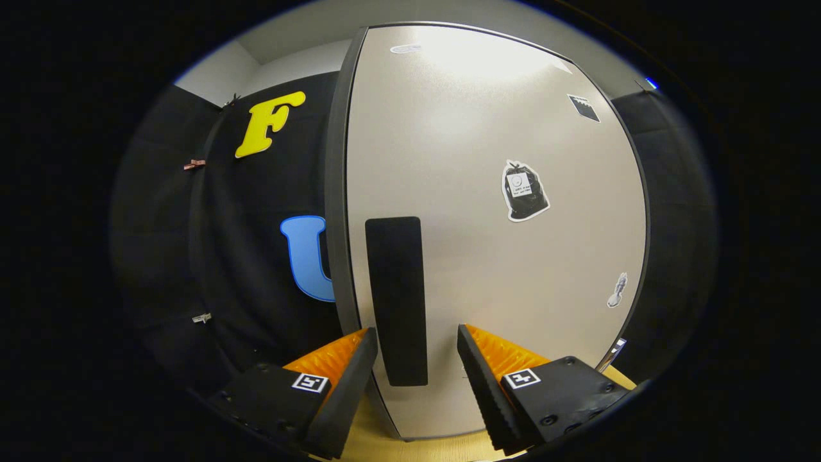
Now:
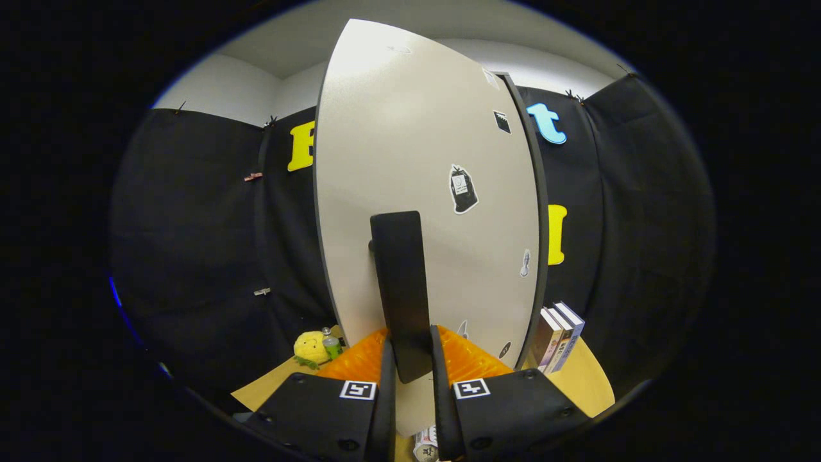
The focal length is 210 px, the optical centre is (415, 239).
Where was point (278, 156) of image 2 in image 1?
[229, 140]
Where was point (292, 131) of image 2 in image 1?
[253, 108]
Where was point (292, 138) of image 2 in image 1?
[250, 118]
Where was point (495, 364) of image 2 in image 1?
on the gripper
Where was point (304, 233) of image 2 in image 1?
[246, 242]
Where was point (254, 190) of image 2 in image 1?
[192, 182]
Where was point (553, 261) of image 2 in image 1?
hidden
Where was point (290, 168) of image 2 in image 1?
[238, 154]
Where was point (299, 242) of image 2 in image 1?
[240, 254]
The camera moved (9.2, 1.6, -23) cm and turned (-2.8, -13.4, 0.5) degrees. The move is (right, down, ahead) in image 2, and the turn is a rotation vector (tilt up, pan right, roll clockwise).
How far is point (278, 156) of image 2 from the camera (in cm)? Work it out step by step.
Same point in image 1: (229, 140)
Lens distortion: too large to triangulate
Depth ≈ 86.5 cm
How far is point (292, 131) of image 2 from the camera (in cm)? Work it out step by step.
Same point in image 1: (253, 108)
Lens distortion: too large to triangulate
Depth ≈ 85.1 cm
